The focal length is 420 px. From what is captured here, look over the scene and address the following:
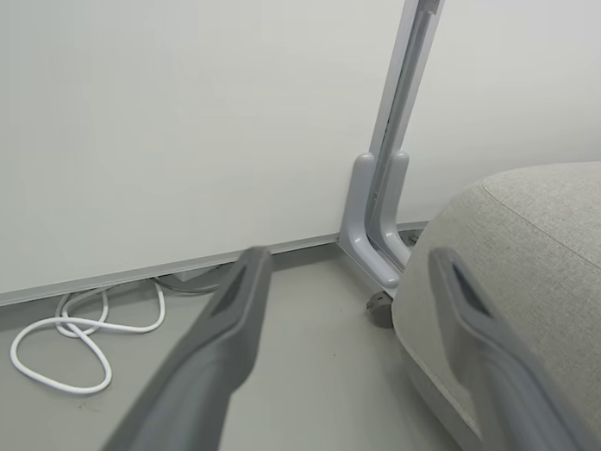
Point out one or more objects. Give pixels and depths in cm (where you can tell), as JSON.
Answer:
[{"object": "white cable", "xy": [70, 338]}, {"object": "caster", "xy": [380, 310], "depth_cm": 69.6}]

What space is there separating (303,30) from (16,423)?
58.3 centimetres

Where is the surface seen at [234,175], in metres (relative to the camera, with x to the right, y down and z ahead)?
(-0.093, -0.072, 0.627)

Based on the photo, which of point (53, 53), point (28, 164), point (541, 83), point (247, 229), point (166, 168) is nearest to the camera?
point (53, 53)

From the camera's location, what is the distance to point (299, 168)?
669 millimetres

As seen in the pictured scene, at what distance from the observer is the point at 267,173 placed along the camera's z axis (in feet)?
2.13

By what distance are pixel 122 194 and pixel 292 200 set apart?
0.812 ft

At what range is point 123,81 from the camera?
0.50 meters

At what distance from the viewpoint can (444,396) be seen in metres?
0.46

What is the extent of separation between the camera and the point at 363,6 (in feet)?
1.85

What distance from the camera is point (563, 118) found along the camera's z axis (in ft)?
2.80

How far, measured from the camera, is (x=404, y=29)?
0.61 metres

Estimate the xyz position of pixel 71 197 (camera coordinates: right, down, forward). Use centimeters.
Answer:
(-27.3, -3.3, 54.6)

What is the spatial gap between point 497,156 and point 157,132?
0.67 m

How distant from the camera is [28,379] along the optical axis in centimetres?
56.5

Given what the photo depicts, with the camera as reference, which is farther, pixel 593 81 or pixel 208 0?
pixel 593 81

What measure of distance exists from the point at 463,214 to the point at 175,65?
370mm

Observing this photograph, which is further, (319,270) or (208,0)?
(319,270)
